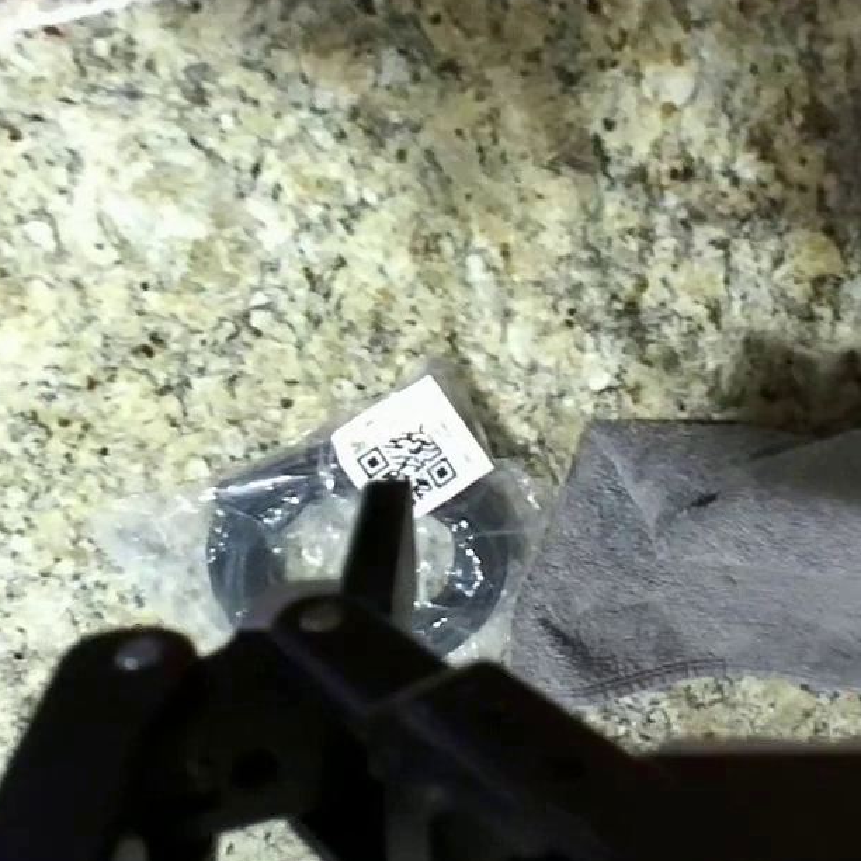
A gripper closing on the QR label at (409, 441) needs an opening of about 4.9 cm.
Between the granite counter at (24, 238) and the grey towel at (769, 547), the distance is 30.7 cm.
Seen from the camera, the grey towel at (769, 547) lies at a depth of 38.3 cm.
